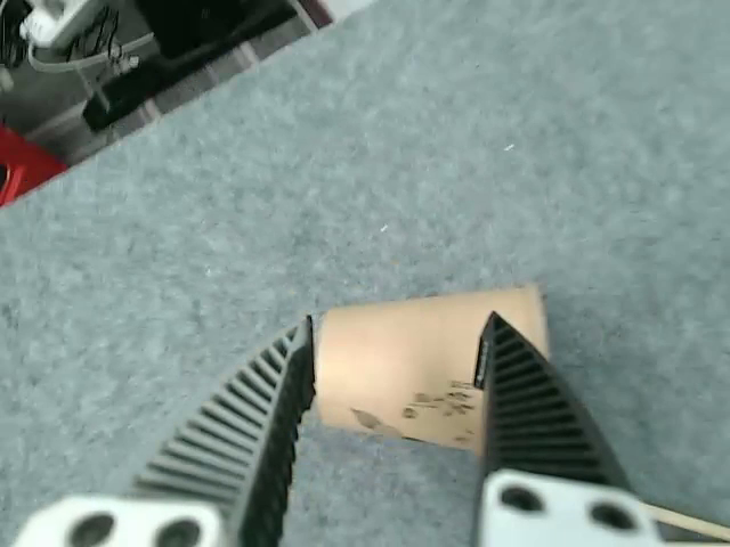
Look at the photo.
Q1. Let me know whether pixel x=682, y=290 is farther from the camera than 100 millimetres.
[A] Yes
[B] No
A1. A

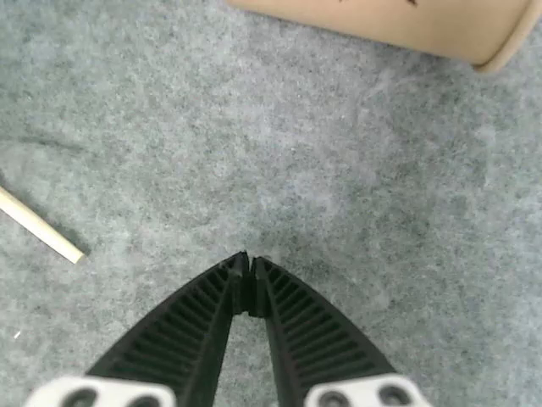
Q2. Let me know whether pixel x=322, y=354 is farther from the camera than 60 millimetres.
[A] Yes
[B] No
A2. A

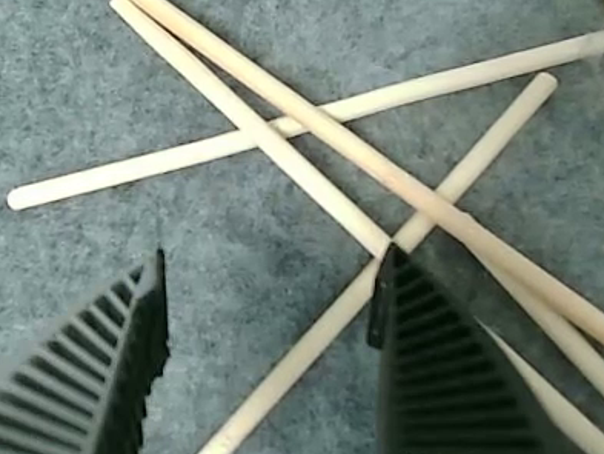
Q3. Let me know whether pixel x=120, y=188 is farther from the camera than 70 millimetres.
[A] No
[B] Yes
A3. B

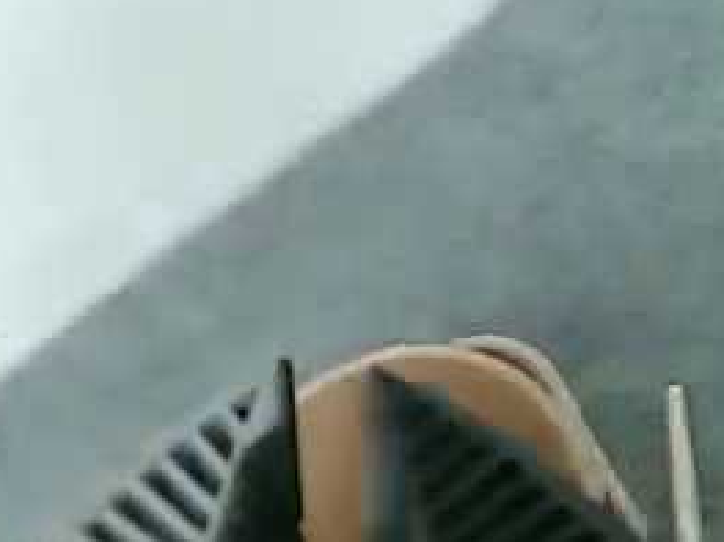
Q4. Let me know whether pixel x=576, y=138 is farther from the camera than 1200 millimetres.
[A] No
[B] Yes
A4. A

